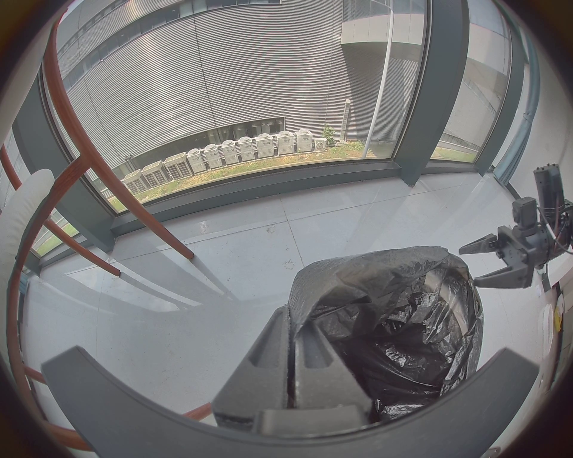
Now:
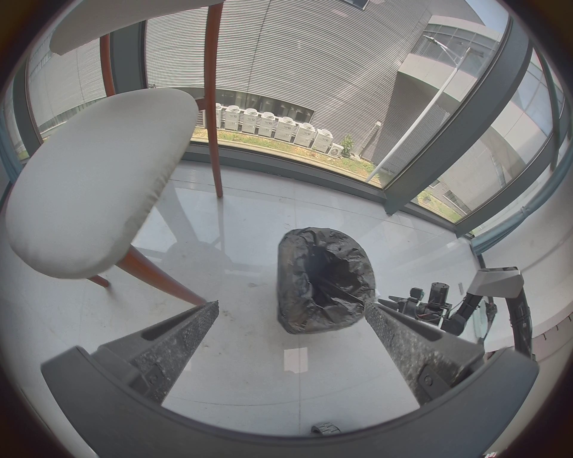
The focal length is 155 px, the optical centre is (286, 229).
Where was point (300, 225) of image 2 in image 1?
[308, 255]
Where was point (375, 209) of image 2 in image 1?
[392, 186]
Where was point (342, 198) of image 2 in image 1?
[349, 191]
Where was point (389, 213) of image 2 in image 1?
[411, 184]
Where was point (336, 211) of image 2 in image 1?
[349, 211]
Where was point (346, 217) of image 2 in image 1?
[365, 214]
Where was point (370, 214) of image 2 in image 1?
[391, 195]
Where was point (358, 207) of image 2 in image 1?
[373, 193]
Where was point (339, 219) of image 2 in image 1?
[358, 221]
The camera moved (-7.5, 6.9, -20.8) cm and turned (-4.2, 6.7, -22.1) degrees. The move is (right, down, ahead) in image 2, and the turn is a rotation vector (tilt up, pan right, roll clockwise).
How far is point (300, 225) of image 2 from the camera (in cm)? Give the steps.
Match in image 1: (308, 255)
Lens distortion: small
With the camera's turn undone = (308, 255) rotated by (4.2, -6.7, 22.1) degrees = (281, 246)
Shift in y = 246 - 225 = 21 px
Pixels from centre = 246 - 229 = 17 px
Depth = (focal length × move down - pixels from centre × move ahead) / shift = (155 × 6.9 - 17 × (-20.8)) / 21 = (1069.5 - (-353.6)) / 21 = 1423.1 / 21 = 67.8 cm
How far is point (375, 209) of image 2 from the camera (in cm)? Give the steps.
Match in image 1: (392, 186)
Lens distortion: too large to triangulate
Depth ≈ 90.3 cm
